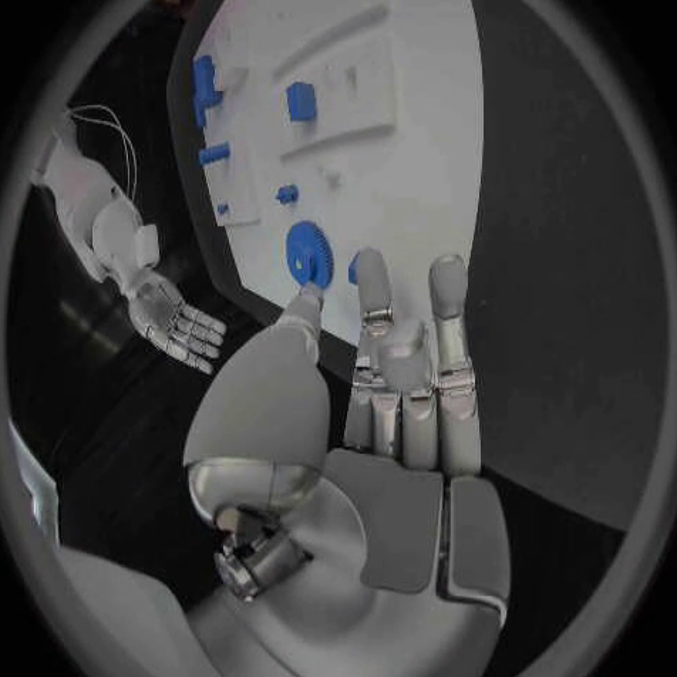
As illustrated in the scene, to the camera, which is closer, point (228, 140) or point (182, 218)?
point (228, 140)

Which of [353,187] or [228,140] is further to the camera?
[228,140]

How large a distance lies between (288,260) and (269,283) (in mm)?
107

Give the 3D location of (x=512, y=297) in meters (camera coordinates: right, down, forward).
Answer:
(0.117, -0.022, 0.097)

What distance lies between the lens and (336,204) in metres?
0.149

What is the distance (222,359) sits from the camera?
87.0 centimetres

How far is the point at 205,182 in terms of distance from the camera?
295 mm

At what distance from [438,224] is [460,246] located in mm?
18

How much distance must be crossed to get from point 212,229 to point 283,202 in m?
0.337

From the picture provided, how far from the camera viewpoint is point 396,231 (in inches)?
5.12

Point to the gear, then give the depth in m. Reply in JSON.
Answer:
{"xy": [316, 253], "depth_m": 0.176}

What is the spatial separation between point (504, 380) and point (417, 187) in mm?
138

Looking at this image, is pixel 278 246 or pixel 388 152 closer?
pixel 388 152

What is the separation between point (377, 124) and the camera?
3.66 inches

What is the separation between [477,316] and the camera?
12.1 centimetres

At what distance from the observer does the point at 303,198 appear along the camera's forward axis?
0.167 m

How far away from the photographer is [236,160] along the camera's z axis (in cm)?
18.2

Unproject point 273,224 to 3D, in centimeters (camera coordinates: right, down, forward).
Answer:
(-7.9, -11.2, 21.4)
